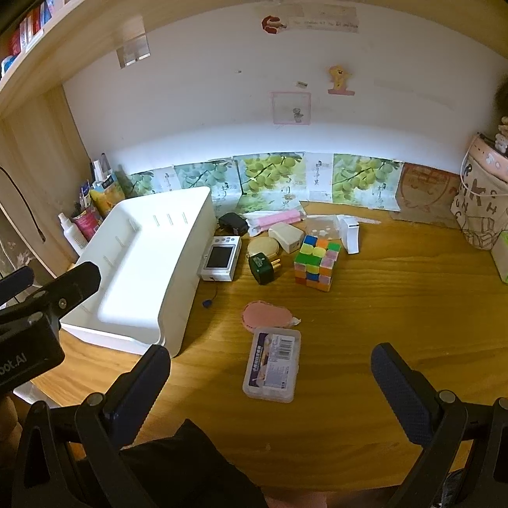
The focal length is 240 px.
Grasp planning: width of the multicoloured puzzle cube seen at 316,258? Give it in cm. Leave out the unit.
5.4

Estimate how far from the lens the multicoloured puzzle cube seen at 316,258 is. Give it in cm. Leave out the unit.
33.2

